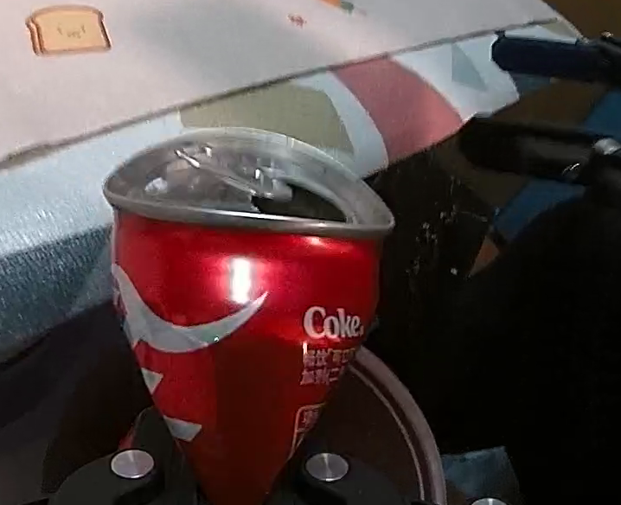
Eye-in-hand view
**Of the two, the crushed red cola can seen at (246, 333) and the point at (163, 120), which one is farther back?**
the point at (163, 120)

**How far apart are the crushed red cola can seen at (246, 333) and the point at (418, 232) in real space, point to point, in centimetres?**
94.9 cm

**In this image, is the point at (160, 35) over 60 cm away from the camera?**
no

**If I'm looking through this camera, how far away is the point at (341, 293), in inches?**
3.2 in

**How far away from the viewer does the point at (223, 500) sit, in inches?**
3.1 in

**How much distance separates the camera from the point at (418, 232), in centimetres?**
99.8 cm

